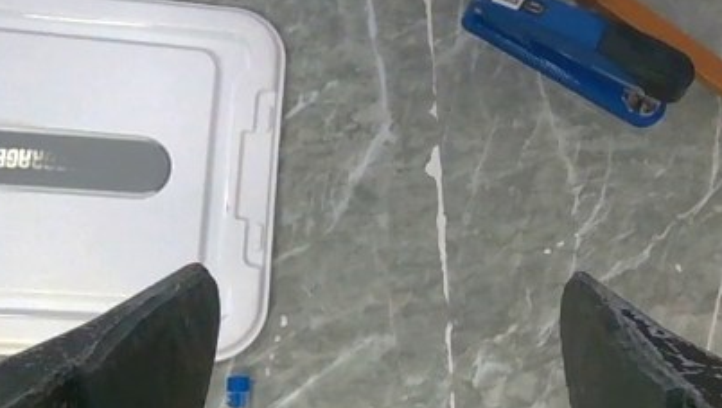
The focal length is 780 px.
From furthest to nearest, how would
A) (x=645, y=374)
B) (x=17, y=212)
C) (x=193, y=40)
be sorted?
(x=193, y=40)
(x=17, y=212)
(x=645, y=374)

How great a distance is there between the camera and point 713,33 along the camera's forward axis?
544 millimetres

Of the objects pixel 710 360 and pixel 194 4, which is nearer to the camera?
pixel 710 360

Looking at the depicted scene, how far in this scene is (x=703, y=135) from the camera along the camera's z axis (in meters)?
0.528

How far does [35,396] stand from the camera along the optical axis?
86mm

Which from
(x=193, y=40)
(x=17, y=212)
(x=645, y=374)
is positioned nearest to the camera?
(x=645, y=374)

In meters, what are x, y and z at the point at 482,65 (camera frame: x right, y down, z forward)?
(0.082, -0.093, 0.517)

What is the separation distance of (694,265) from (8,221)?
1.401 ft

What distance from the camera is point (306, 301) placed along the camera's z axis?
1.553ft

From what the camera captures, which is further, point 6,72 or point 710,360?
point 6,72

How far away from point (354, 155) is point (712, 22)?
28.4 centimetres

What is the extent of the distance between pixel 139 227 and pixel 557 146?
0.270m

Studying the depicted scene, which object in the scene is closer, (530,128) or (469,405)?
(469,405)

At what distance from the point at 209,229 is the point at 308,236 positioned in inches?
2.35

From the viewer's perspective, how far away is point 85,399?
92 millimetres

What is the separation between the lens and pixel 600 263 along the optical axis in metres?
0.501

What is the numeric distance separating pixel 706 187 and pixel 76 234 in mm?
407

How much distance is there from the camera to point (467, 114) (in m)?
0.509

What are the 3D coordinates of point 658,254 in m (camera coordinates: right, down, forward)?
(0.200, 0.034, 0.507)

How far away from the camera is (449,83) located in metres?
0.512

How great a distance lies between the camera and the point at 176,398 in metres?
0.126

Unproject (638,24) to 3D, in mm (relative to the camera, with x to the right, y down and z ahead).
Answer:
(188, -122, 510)

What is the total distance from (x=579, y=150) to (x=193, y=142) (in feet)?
0.822
